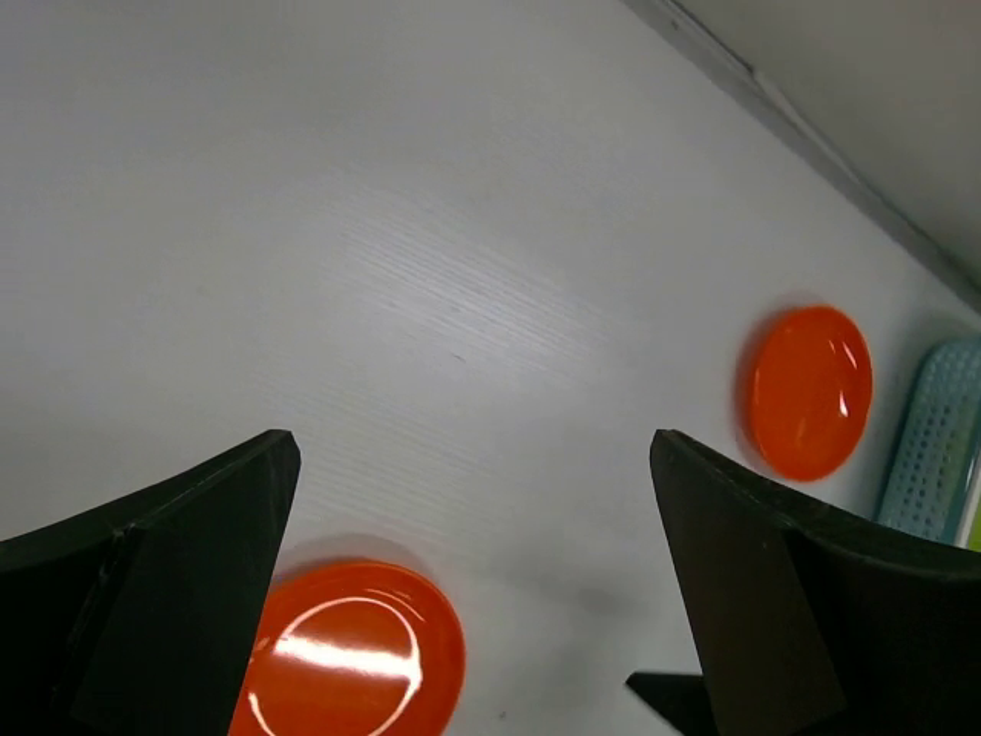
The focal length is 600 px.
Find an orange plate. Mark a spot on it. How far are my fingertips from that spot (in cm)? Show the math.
Where the fingertips would meet: at (471, 442), depth ≈ 14.9 cm
Orange plate: at (813, 364), depth ≈ 51.2 cm
Forward = object depth - fingertip depth = 51.2 - 14.9 = 36.3 cm
Right of the fingertips ≈ 27.9 cm
Down from the fingertips ≈ -2.7 cm
Straight-line distance = √(forward² + right² + down²) = √(36.3² + 27.9² + (-2.7)²) = 45.9 cm
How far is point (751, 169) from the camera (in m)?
0.471
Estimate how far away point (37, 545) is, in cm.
7.8
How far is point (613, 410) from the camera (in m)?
0.432
